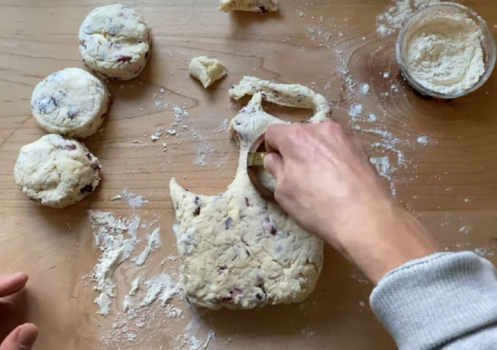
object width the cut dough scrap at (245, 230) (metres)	0.133
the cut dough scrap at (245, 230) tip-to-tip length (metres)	0.205
